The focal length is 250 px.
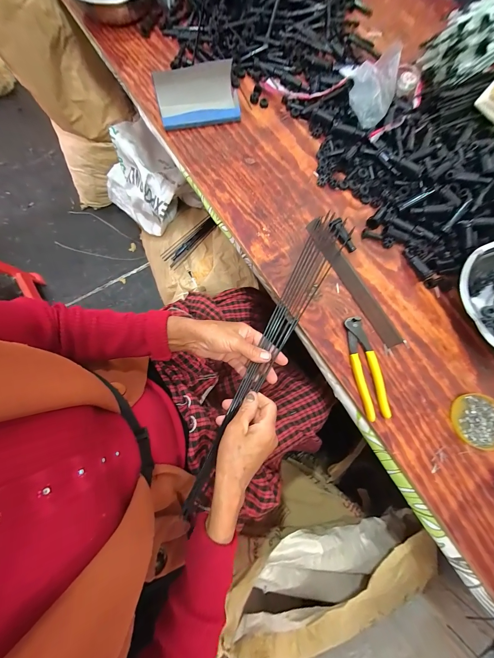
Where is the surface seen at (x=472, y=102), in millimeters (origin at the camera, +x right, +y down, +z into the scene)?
(494, -496, 550)

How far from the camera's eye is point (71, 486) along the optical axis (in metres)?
0.19

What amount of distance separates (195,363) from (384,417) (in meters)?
0.34

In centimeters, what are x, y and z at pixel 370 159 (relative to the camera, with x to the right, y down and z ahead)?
(24.8, -34.2, 50.6)

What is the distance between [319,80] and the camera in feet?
1.81

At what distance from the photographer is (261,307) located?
0.71 m

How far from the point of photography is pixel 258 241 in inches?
18.49

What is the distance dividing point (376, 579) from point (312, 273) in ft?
1.93

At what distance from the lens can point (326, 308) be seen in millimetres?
440

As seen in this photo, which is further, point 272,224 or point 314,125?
point 314,125

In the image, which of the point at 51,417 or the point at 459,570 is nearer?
the point at 51,417

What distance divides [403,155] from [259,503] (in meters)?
0.72

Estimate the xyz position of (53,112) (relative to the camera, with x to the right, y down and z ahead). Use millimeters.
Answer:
(-714, -799, 926)

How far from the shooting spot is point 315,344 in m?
0.43

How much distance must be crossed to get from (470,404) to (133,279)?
133.9 cm

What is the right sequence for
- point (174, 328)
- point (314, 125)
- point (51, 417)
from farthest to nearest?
point (314, 125) > point (174, 328) > point (51, 417)

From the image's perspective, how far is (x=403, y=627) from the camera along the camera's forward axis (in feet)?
1.96

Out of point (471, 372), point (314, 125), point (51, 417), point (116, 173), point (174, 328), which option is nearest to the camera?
point (51, 417)

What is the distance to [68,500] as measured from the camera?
0.18 metres

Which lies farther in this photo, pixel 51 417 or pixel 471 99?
pixel 471 99

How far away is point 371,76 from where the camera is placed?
1.493 feet

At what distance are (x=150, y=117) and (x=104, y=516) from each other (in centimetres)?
72.0

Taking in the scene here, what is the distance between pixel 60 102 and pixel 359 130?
1071 millimetres
